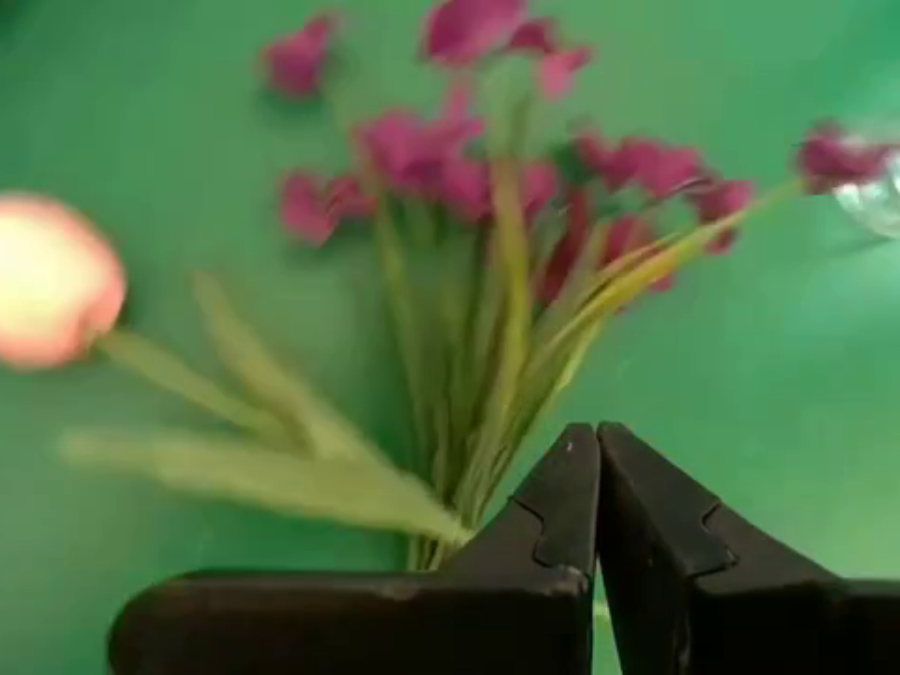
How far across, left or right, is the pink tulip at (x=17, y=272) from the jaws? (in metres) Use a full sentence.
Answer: Relative to the jaws, the side-to-side position of the pink tulip at (x=17, y=272) is 0.15 metres to the left.
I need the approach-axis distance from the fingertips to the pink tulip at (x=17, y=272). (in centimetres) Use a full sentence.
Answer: The along-axis distance from the fingertips to the pink tulip at (x=17, y=272) works out to 6 centimetres.
